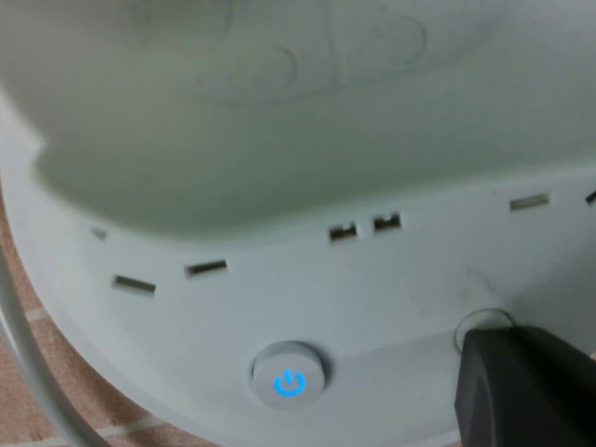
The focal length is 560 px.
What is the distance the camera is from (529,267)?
0.384ft

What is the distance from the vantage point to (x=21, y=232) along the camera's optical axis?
109 mm

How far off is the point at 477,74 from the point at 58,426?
0.412 feet

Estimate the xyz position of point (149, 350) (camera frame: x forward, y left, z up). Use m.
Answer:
(0.117, 0.031, -0.027)

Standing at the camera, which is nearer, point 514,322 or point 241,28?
point 241,28

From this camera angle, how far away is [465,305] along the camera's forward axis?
11.8cm

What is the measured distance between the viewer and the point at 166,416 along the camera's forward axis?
0.414 ft

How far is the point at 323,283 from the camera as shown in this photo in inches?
4.47

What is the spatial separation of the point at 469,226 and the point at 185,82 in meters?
0.061

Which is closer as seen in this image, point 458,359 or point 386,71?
point 386,71

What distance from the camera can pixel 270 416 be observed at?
0.408ft

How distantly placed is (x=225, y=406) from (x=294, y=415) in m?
0.015

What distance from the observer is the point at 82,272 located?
11.0 centimetres

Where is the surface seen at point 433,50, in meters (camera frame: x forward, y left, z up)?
(0.099, -0.024, 0.030)

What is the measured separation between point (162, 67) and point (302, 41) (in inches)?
0.97

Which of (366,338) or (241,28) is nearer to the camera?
(241,28)

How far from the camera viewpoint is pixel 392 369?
12.3 centimetres

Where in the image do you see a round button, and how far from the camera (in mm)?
[480,318], 120 mm
